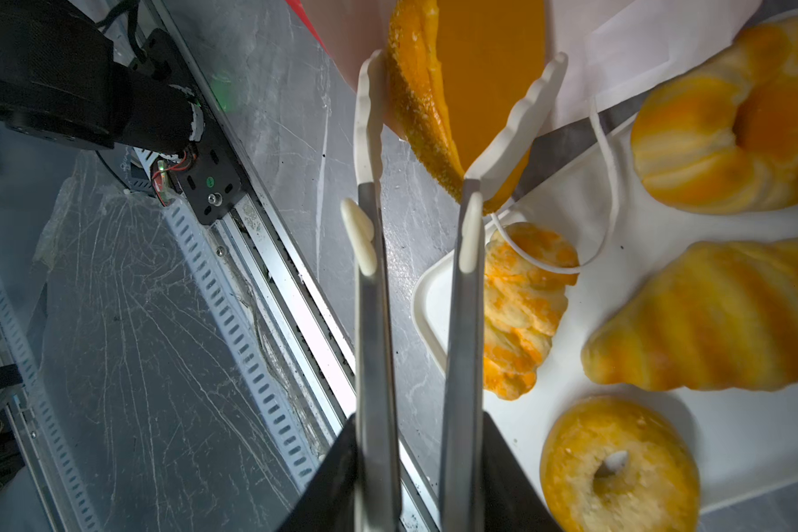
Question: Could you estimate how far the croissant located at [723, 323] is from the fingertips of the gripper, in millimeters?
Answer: 172

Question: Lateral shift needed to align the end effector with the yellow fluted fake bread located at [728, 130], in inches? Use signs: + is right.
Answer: 6.1

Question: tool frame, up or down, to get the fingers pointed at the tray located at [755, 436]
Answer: down

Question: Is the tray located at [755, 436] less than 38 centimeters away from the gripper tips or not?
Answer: yes

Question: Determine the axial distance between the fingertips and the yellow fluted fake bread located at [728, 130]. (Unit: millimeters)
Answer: 94

